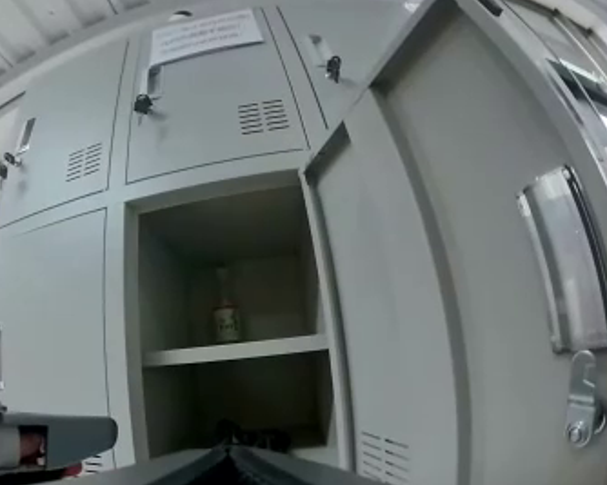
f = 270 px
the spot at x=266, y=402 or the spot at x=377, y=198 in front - The spot at x=377, y=198.
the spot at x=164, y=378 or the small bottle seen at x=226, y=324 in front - The spot at x=164, y=378.
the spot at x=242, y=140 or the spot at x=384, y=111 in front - The spot at x=384, y=111.
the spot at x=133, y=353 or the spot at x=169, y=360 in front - The spot at x=133, y=353.
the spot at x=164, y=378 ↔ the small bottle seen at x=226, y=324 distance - 23.3 centimetres.
